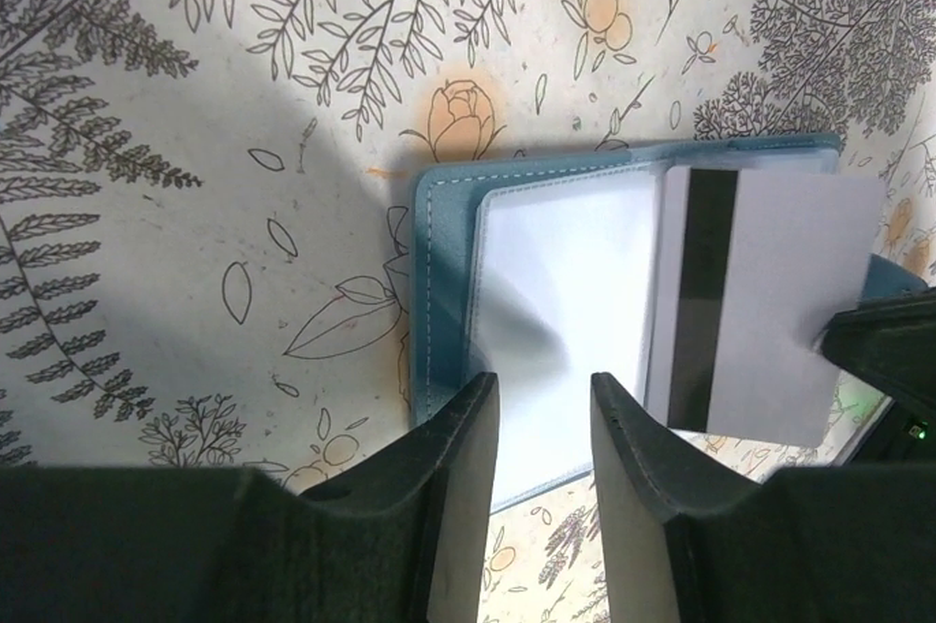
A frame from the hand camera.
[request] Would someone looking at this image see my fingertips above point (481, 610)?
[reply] yes
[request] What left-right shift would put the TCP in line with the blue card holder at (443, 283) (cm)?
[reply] left: 2.3cm
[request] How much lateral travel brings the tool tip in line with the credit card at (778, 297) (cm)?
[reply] right: 6.6cm
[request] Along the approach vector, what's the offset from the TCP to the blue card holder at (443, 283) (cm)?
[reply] 0.9cm
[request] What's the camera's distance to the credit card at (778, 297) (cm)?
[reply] 16.7cm
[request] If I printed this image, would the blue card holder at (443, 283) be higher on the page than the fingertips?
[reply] yes
